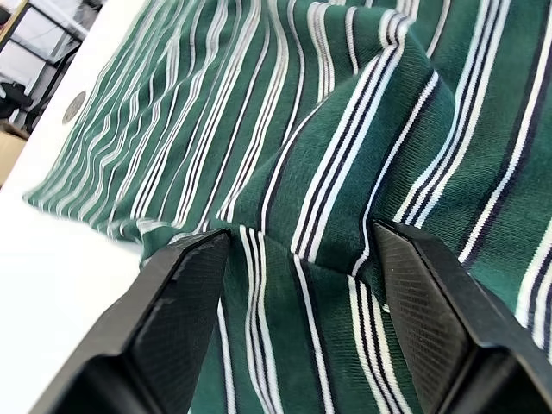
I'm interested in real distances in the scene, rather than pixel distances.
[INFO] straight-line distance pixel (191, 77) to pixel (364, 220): 196 mm
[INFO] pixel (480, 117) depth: 89 mm
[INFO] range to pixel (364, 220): 92 mm
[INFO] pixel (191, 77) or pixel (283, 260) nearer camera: pixel (283, 260)
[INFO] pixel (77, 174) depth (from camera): 272 mm
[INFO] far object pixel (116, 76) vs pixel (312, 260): pixel (116, 76)
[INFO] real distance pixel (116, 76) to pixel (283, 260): 356 mm
